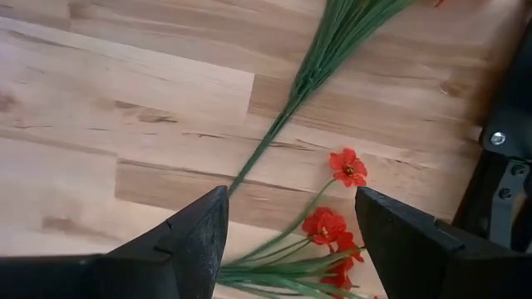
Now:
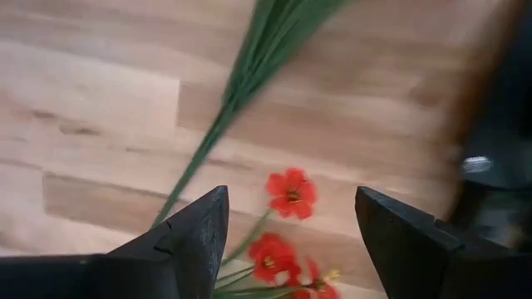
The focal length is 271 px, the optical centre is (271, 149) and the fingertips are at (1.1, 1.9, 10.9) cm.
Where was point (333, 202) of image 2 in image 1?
[379, 176]
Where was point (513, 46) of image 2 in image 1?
[521, 48]
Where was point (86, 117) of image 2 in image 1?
[164, 107]
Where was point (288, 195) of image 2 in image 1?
[345, 170]
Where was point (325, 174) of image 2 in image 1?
[373, 152]
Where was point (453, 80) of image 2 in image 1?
[476, 75]
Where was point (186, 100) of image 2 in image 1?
[258, 92]
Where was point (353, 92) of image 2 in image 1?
[398, 84]
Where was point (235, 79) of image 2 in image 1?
[305, 73]
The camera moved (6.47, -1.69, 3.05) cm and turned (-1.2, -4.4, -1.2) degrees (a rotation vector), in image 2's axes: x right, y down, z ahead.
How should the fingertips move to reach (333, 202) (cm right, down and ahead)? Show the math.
Match in image 1: (379, 176)
Lens distortion: small
With the camera's turn undone = (379, 176) rotated by (1.2, 4.4, 1.2) degrees = (403, 174)
Shift in x = 403 - 333 = 70 px
Pixels from centre = 403 - 271 = 132 px
Depth = (focal length · move right - pixels from centre · move ahead) / shift = (271 · 6.47 - 132 · 3.05) / 70 = (1753.37 - 402.6) / 70 = 1350.77 / 70 = 19.3 cm
Right of the camera = (x - centre x) · depth / focal length = (333 - 271) · 19.3 / 271 = 4.4 cm
Down from the camera = (y - centre y) · depth / focal length = (202 - 149) · 19.3 / 271 = 3.8 cm
From the fingertips = (right, down, depth) - fingertips = (4.4, 3.8, 19.3) - (1.1, 1.9, 10.9) = (3.3, 1.9, 8.4) cm
Is that point where the fingertips would close? no
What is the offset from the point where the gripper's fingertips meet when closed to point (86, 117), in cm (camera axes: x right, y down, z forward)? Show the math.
Match in image 1: (164, 107)
Lens distortion: small
With the camera's turn undone = (164, 107) rotated by (1.2, 4.4, 1.2) degrees = (188, 100)
Shift in x = 188 - 86 = 102 px
Pixels from centre = 188 - 271 = -83 px
Depth = (focal length · move right - pixels from centre · move ahead) / shift = (271 · 6.47 - (-83) · 3.05) / 102 = (1753.37 - (-253.15)) / 102 = 2006.52 / 102 = 19.7 cm
Right of the camera = (x - centre x) · depth / focal length = (86 - 271) · 19.7 / 271 = -13.4 cm
Down from the camera = (y - centre y) · depth / focal length = (117 - 149) · 19.7 / 271 = -2.3 cm
From the fingertips = (right, down, depth) - fingertips = (-13.4, -2.3, 19.7) - (1.1, 1.9, 10.9) = (-14.5, -4.2, 8.8) cm
Is that point where the fingertips would close? no
